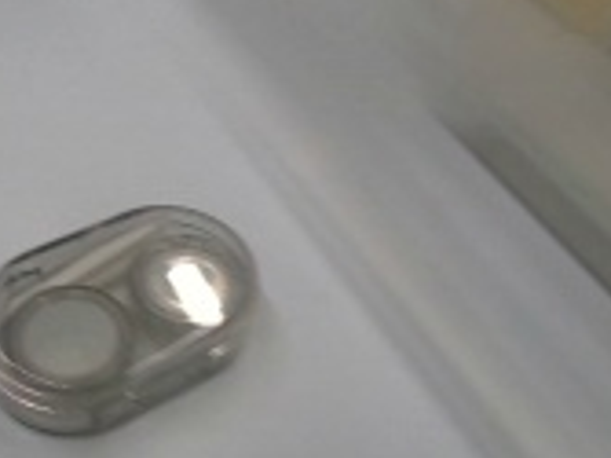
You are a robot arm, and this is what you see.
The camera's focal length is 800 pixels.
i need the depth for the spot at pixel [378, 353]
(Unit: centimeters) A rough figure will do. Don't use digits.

twenty centimetres

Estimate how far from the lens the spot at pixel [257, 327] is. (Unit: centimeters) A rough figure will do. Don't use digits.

nineteen centimetres

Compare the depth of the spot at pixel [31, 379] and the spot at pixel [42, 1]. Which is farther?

the spot at pixel [42, 1]

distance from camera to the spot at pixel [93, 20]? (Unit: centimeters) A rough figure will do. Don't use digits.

twenty-seven centimetres

